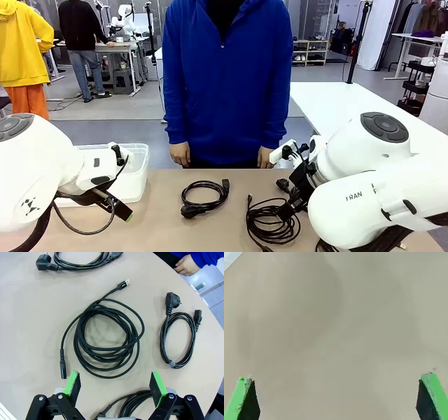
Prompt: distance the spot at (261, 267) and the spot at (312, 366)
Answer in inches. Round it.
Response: 4 in

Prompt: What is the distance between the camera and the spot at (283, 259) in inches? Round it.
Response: 10 in

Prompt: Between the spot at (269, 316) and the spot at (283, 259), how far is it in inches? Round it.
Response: 2 in

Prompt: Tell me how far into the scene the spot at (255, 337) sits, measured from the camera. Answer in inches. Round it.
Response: 10 in

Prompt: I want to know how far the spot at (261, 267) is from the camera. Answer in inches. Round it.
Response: 10 in

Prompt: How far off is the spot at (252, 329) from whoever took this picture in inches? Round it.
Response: 10 in

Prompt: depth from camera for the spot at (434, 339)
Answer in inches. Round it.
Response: 9 in

